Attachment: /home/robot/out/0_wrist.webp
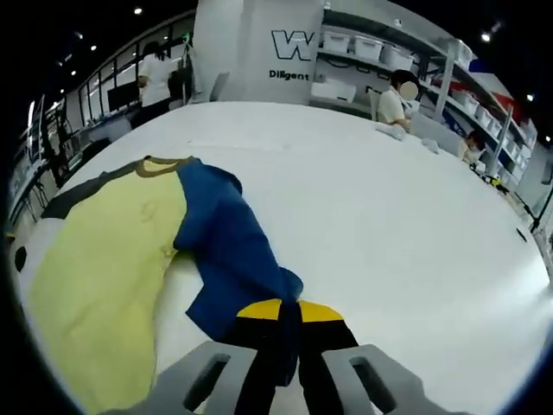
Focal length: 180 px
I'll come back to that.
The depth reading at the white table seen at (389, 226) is 21.5 cm.
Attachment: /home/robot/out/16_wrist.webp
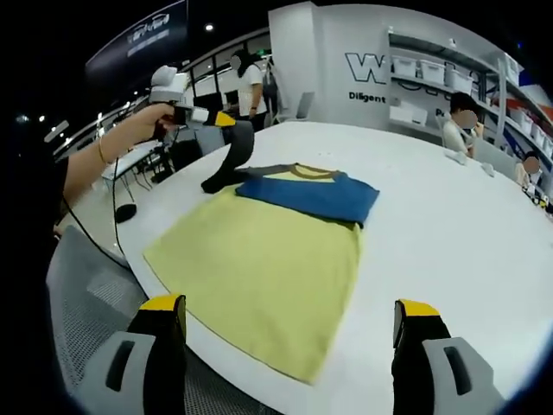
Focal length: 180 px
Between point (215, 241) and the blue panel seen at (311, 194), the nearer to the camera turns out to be point (215, 241).
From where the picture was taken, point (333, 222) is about 31.1 cm away.
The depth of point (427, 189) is 37.3 cm.
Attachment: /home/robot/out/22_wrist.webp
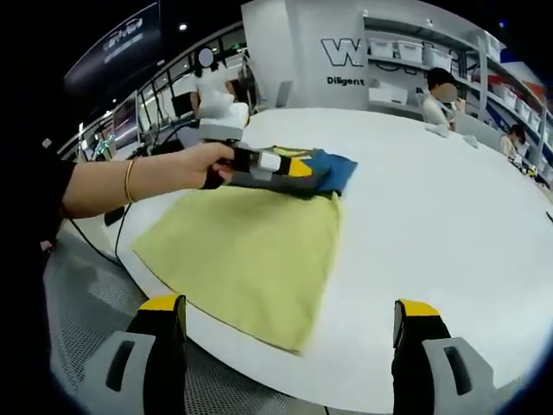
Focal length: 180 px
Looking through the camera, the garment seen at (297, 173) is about 27.4 cm away.
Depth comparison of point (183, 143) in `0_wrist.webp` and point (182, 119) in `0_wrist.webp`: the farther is point (182, 119) in `0_wrist.webp`.
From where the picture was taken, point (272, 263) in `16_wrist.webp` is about 25.6 cm away.
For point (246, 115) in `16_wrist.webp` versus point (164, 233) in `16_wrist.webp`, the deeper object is point (246, 115) in `16_wrist.webp`.
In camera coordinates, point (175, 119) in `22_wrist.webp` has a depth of 214.1 cm.
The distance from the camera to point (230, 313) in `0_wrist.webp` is 11.8 cm.
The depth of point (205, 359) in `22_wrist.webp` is 13.9 cm.
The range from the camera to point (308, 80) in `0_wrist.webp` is 186.8 cm.
